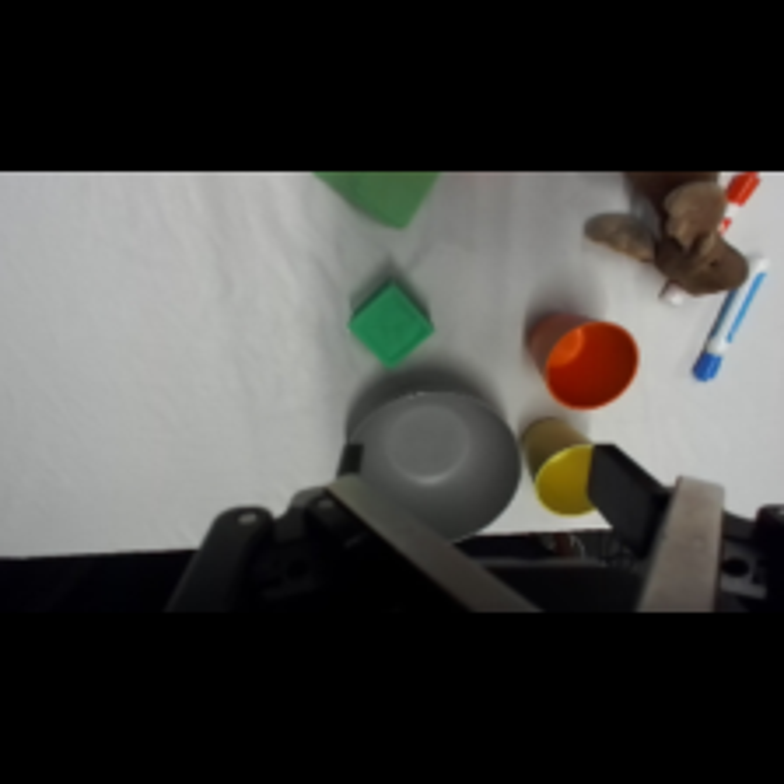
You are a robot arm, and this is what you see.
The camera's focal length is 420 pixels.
The estimated depth of the green cube at [390, 323] from the camera is 37.7 centimetres.
distance from the brown plush toy at [691, 250] to the green cube at [390, 323] is roughly 25.3 centimetres
A grasp on the green cube at [390, 323] requires a jaw opening of about 5.9 centimetres.
